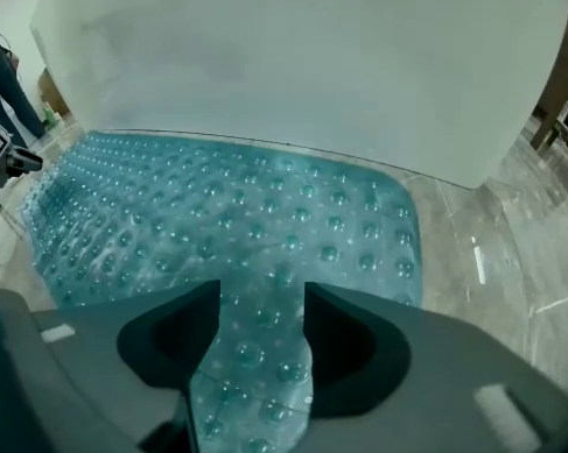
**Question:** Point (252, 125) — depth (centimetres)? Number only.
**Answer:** 27.2

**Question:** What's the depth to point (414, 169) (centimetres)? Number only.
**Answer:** 25.6

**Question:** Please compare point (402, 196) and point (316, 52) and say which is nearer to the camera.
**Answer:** point (316, 52)

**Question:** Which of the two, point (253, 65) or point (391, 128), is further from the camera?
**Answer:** point (391, 128)

